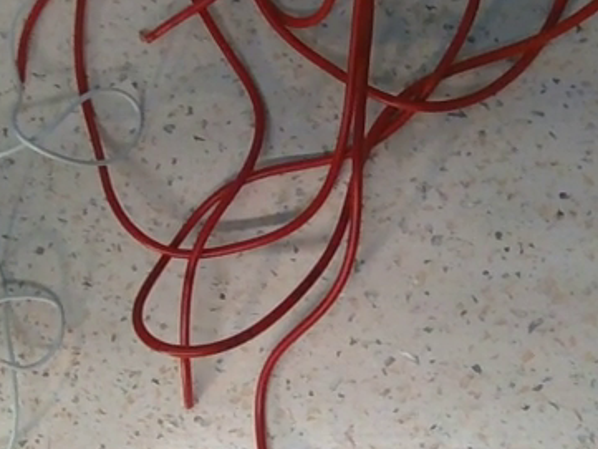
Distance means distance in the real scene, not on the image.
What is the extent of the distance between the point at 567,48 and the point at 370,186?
6.9cm

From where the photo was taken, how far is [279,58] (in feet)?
0.695

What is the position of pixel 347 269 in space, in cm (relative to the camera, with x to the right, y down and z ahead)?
(1.4, 1.3, 19.3)

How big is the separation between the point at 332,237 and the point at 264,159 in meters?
0.039

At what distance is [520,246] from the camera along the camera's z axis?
0.632 ft

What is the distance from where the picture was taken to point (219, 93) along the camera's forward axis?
219 mm

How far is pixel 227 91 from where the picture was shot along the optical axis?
0.714 feet

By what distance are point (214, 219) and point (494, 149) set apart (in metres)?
0.087

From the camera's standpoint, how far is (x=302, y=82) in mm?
210

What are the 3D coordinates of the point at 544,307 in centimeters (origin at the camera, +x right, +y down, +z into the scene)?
(7.1, 2.4, 19.2)

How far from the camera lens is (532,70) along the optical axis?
19.0 cm

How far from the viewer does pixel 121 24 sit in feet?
0.750

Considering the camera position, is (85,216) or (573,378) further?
(85,216)

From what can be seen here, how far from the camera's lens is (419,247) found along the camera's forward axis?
0.201 meters

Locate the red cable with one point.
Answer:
(358, 151)

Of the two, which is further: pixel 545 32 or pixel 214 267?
pixel 214 267

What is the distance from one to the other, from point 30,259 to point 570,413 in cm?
19.2

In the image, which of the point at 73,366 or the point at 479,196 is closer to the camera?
the point at 479,196
